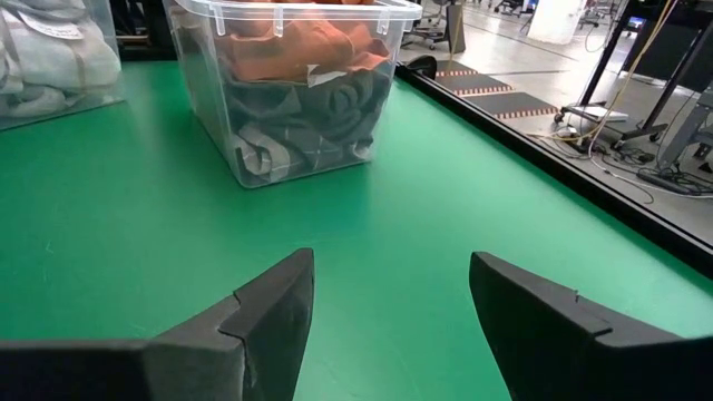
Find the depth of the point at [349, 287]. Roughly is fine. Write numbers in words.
Nine inches
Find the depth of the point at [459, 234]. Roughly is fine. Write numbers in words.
Twelve inches
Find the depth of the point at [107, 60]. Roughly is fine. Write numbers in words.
Sixteen inches
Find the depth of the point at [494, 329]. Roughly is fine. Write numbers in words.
Four inches
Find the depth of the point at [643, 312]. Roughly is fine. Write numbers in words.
Ten inches
